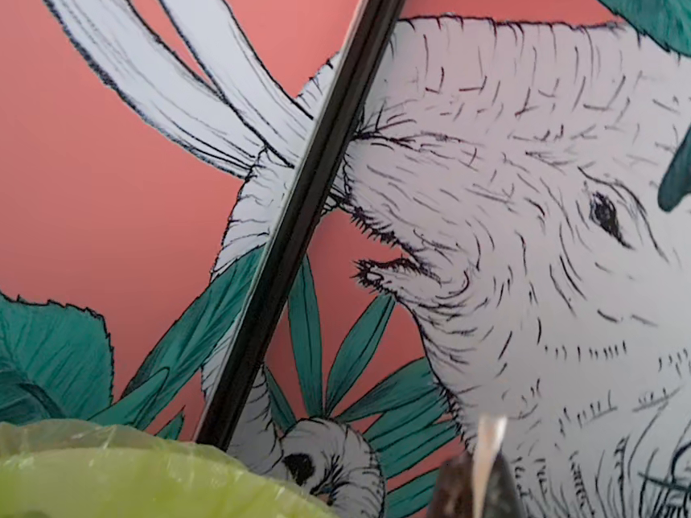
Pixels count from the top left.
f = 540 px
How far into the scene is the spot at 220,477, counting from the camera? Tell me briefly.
Around 31.0 centimetres.
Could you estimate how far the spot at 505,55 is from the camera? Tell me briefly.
Close to 54.5 centimetres.
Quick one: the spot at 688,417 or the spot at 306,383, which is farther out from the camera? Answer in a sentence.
The spot at 306,383 is the farther one.
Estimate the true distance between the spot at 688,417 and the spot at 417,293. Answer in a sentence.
My estimate is 30.0 centimetres.
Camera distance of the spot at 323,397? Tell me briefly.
70.2 centimetres.
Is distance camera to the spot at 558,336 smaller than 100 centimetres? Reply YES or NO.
YES
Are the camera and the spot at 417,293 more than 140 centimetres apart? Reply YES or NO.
NO
